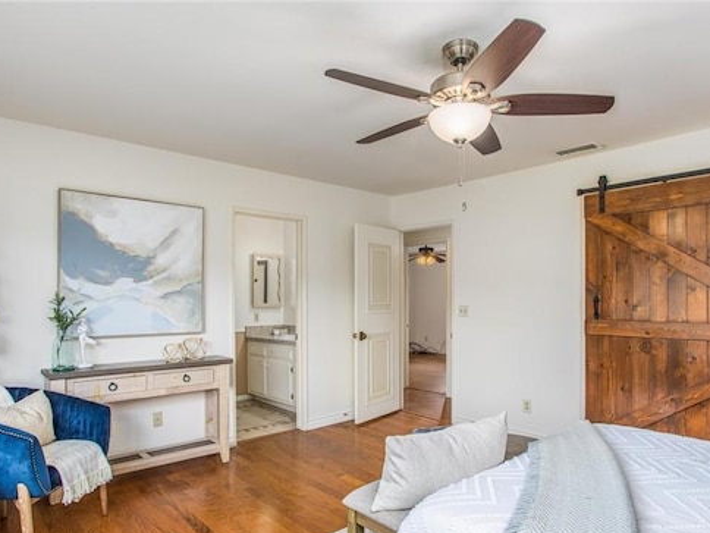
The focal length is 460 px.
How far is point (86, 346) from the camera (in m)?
3.152
